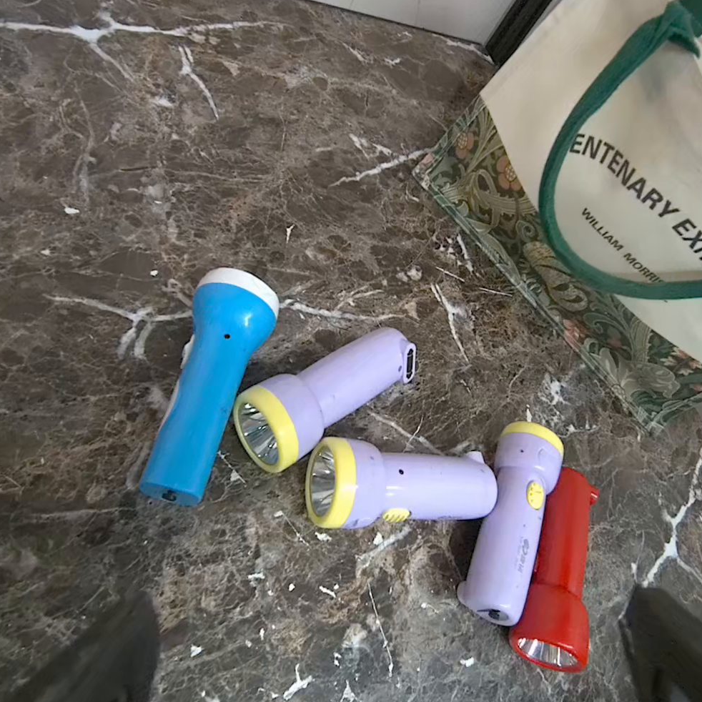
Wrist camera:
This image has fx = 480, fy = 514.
<question>If the left and right halves of the photo were swapped, would the red flashlight located at (x=551, y=630) end up in the left half?</question>
<answer>yes</answer>
<question>After a quarter turn clockwise of the image, which of the lilac flashlight located at (x=527, y=463) or the red flashlight located at (x=551, y=630) lies closer to the left edge?</question>
<answer>the red flashlight</answer>
<question>If x runs from the photo's left edge rightward, is the lilac flashlight located at (x=527, y=463)'s x minus the blue flashlight located at (x=232, y=302)'s x positive?</question>
<answer>yes</answer>
<question>If you crop this photo from the top edge downward, is the lilac flashlight located at (x=527, y=463) the last of the two to be cut away, compared with the red flashlight located at (x=551, y=630)?</question>
<answer>no</answer>
<question>Suppose an object were set at the exact midpoint of the blue flashlight located at (x=232, y=302) and the lilac flashlight located at (x=527, y=463). Would it show up left of the blue flashlight located at (x=232, y=302) in the image?</question>
<answer>no</answer>
